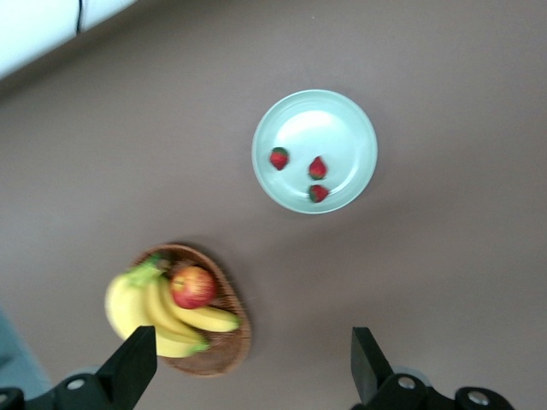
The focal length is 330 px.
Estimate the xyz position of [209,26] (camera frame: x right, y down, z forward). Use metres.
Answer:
(-0.108, -0.295, 0.533)

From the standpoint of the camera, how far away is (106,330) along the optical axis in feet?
2.240

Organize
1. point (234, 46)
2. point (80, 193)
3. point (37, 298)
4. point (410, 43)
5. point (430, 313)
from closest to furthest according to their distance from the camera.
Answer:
point (410, 43) → point (234, 46) → point (430, 313) → point (80, 193) → point (37, 298)

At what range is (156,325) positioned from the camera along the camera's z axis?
0.566 metres

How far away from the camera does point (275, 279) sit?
611 millimetres

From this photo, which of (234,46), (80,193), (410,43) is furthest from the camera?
(80,193)

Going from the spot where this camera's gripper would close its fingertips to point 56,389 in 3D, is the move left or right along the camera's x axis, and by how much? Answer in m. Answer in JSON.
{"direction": "left", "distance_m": 0.057}

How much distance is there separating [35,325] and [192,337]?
0.382 m

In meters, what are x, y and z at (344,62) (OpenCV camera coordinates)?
(0.108, -0.230, 0.519)

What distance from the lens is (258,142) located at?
0.544 metres

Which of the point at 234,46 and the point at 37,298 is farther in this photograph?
the point at 37,298

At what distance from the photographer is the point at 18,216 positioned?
2.141ft

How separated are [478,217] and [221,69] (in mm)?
488

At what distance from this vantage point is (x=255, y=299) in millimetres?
624

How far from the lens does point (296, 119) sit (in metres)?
0.542

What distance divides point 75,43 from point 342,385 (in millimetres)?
791

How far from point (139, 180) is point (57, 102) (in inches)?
7.96

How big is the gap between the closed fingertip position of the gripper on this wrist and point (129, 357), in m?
0.061

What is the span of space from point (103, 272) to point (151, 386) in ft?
0.878

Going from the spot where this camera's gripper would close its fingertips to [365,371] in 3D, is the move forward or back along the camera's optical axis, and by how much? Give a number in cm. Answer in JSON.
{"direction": "back", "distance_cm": 3.9}

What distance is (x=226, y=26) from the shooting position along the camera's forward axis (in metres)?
0.530

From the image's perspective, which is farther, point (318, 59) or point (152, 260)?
point (152, 260)

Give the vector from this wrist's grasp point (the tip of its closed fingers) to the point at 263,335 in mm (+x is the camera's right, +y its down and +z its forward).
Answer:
(-14, 182, 473)

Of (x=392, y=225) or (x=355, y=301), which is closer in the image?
(x=392, y=225)

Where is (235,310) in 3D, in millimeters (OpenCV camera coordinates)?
(-76, 190, 617)

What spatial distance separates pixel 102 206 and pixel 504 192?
2.307 ft

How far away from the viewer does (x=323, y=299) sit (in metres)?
0.607
